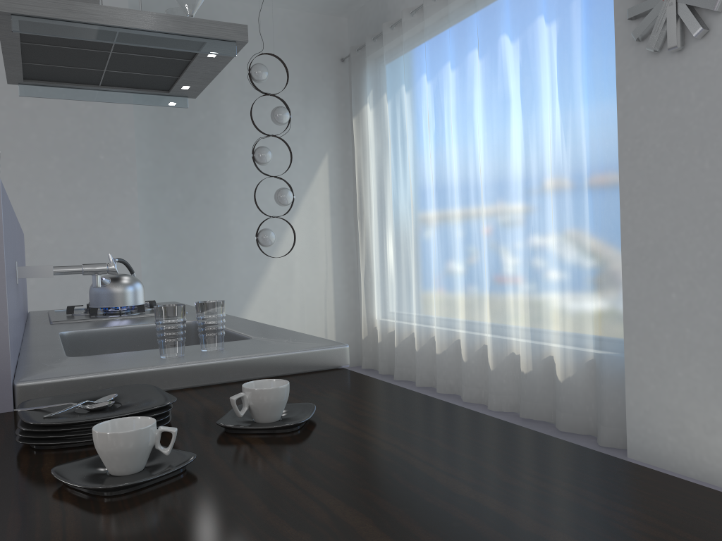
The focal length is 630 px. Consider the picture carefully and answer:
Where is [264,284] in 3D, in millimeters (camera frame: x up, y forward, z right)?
(-129, 5873, -911)

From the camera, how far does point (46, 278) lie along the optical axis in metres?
4.26

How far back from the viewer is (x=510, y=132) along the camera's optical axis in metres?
4.16

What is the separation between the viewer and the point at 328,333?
618 cm

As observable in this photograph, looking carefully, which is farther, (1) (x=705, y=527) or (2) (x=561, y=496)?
(2) (x=561, y=496)

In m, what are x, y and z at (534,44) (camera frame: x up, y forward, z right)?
(1.41, 3.90, 1.08)

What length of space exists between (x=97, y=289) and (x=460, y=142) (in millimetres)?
2881

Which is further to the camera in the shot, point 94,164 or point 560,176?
point 94,164

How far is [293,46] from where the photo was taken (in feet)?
19.7

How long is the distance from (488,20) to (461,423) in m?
3.82

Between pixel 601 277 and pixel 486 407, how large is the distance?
4.79 ft

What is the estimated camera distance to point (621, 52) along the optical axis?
3.22 m

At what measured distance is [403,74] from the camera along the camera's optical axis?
5.29m

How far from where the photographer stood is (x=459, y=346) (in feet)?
15.7

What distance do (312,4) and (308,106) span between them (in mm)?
934

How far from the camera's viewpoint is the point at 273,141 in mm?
5908

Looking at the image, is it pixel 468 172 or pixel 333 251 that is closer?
pixel 468 172

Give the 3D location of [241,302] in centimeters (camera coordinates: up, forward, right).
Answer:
(-30, 577, -110)

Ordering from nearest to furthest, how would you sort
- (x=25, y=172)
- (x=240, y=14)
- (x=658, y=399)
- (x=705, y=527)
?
(x=705, y=527) → (x=658, y=399) → (x=25, y=172) → (x=240, y=14)

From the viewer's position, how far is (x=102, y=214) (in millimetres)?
4426

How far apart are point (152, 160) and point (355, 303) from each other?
2.35m

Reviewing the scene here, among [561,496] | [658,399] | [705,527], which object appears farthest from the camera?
[658,399]

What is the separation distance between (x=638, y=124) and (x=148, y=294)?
4.05 metres
